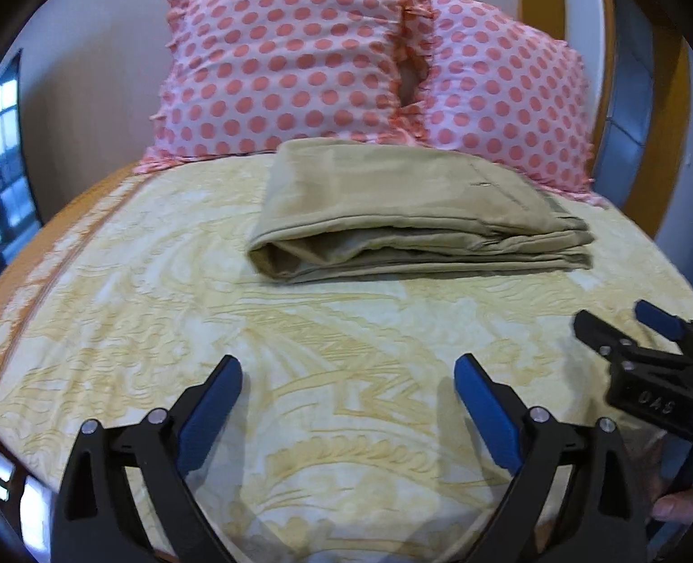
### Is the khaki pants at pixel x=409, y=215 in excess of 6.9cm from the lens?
yes

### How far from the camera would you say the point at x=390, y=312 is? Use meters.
0.152m

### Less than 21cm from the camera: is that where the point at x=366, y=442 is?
yes

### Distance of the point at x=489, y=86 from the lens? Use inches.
13.4in

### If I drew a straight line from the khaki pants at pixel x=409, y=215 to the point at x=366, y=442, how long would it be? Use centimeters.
12.3cm

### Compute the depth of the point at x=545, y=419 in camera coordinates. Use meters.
0.061m

